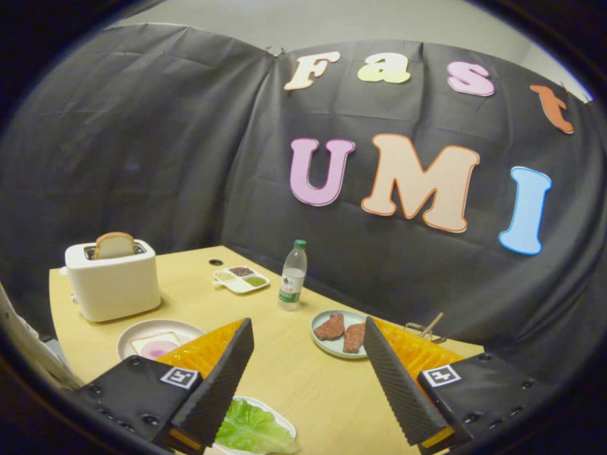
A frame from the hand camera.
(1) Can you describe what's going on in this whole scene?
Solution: A gripper with two dark, ridged jaws and orange inner parts reaches over a light wooden table set with food and a white toaster. Plates and dishes hold things like lettuce and brown pieces that look like meat, and a clear bottle with a green cap stands among them. Behind the table, a black cloth backdrop carries colourful letters spelling "Fast UMI".
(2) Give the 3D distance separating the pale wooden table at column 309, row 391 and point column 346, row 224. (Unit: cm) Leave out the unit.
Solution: 60.2
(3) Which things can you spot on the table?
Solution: There's a toaster with a slice of bread, a bottle with a green cap, a small divided dish, a plate of brown meat-like pieces, a plate with something pale and pink on it, and a dish of green lettuce.
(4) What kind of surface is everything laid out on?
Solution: A light wooden table.
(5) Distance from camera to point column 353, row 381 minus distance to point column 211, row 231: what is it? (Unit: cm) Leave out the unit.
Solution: -71.3
